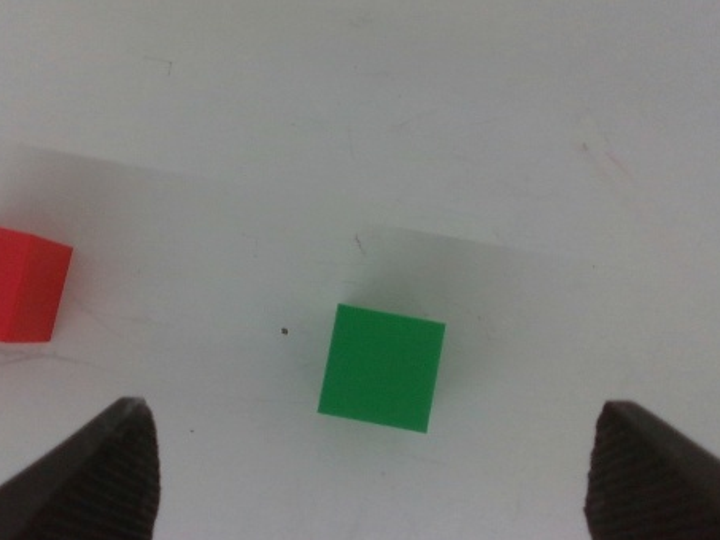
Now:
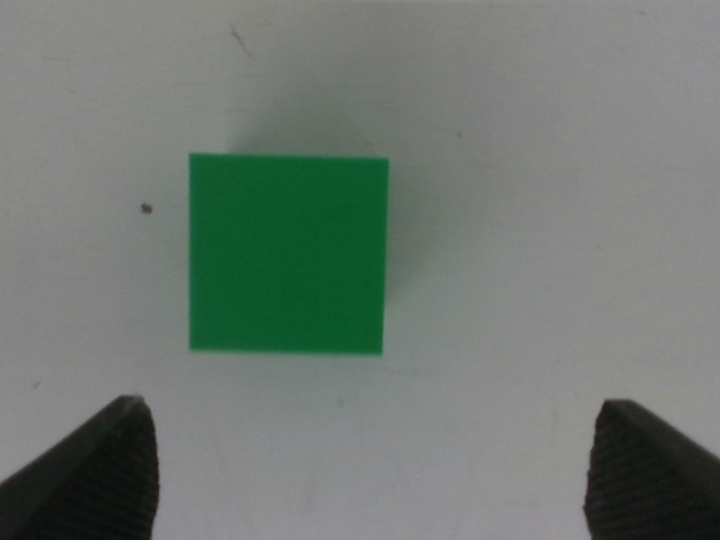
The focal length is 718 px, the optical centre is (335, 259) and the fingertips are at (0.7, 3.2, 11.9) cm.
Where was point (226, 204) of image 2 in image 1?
[355, 334]
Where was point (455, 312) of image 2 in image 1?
[465, 426]
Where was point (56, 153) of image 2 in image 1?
[237, 289]
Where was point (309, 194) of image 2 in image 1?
[400, 336]
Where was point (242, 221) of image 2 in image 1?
[361, 345]
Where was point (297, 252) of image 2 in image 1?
[388, 366]
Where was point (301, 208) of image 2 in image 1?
[395, 343]
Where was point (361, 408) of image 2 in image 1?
[396, 480]
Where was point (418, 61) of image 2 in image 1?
[461, 272]
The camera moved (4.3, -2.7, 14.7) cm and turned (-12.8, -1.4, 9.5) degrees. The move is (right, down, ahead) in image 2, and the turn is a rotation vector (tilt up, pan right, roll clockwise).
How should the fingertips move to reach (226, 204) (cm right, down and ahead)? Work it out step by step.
In image 1: (355, 334)
Lens distortion: small
With the camera's turn undone = (355, 334) rotated by (12.8, 1.4, -9.5) degrees = (371, 168)
Parallax in x = 371 - 226 = 145 px
Pixels from centre = 371 - 335 = 36 px
Depth = (focal length * move right - pixels from centre * move ahead) / parallax = (718 * 4.3 - 36 * 14.7) / 145 = (3087.4 - 529.2) / 145 = 2558.2 / 145 = 17.6 cm
Right of the camera = (x - centre x) * depth / focal length = (226 - 335) * 17.6 / 718 = -2.7 cm
Down from the camera = (y - centre y) * depth / focal length = (204 - 259) * 17.6 / 718 = -1.3 cm
Offset = (right, down, depth) - fingertips = (-2.7, -1.3, 17.6) - (0.7, 3.2, 11.9) = (-3.4, -4.5, 5.7) cm
Between the fingers? no
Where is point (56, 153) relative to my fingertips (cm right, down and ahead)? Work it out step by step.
In image 1: (237, 289)
Lens distortion: small
With the camera's turn undone = (237, 289) rotated by (12.8, 1.4, -9.5) degrees = (247, 143)
Parallax in x = 247 - 56 = 191 px
Pixels from centre = 247 - 335 = -88 px
Depth = (focal length * move right - pixels from centre * move ahead) / parallax = (718 * 4.3 - (-88) * 14.7) / 191 = (3087.4 - (-1293.6)) / 191 = 4381 / 191 = 22.9 cm
Right of the camera = (x - centre x) * depth / focal length = (56 - 335) * 22.9 / 718 = -8.9 cm
Down from the camera = (y - centre y) * depth / focal length = (153 - 259) * 22.9 / 718 = -3.4 cm
Offset = (right, down, depth) - fingertips = (-8.9, -3.4, 22.9) - (0.7, 3.2, 11.9) = (-9.6, -6.6, 11.0) cm
Between the fingers? no
